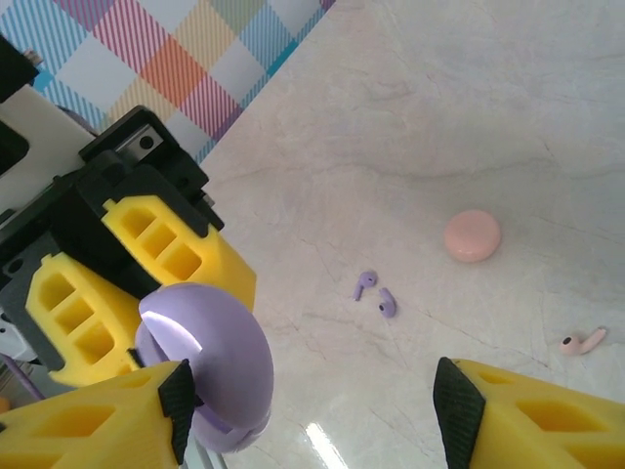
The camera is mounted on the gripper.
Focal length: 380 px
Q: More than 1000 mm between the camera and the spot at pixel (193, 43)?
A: No.
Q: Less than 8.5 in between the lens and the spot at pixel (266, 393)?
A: Yes.
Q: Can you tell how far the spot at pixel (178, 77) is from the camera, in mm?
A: 687 mm.
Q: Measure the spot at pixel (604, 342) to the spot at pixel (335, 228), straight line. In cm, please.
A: 27.3 cm.
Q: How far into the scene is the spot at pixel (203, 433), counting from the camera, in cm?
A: 10.3 cm.
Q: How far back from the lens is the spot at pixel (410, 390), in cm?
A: 32.8 cm.
